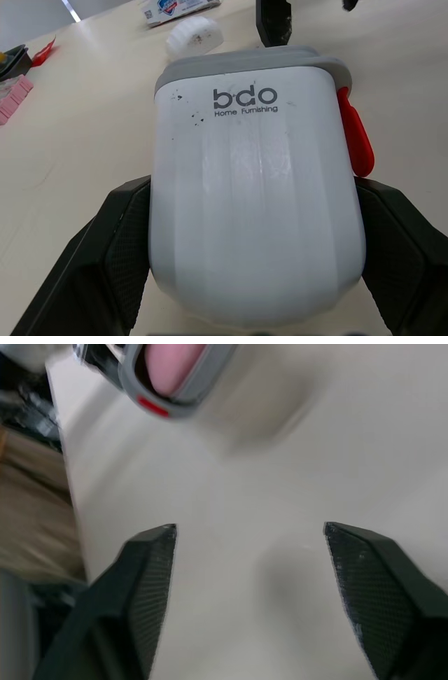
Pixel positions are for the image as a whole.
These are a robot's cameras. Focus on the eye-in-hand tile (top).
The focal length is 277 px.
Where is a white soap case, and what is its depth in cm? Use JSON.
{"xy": [256, 203], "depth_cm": 7.3}
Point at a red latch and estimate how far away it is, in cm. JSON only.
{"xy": [353, 136], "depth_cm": 9.8}
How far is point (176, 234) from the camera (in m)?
0.07
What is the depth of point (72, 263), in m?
0.06
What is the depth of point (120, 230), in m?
0.07
